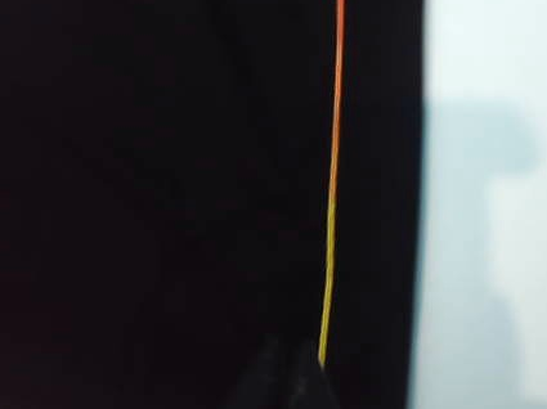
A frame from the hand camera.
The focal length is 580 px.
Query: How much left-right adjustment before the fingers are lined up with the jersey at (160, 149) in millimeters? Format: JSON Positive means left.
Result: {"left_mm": 72}
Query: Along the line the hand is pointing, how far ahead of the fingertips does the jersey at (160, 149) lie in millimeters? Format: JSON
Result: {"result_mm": 141}
